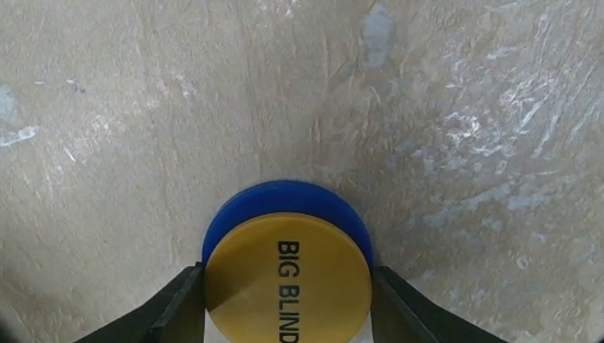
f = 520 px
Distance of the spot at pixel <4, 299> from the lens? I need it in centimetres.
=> around 16.7 centimetres
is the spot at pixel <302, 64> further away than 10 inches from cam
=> no
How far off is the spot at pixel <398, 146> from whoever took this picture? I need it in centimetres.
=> around 14.0 centimetres
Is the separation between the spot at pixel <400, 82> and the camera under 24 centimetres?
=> yes
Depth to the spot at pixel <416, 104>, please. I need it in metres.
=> around 0.135 metres
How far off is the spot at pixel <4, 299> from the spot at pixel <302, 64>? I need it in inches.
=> around 4.8 inches
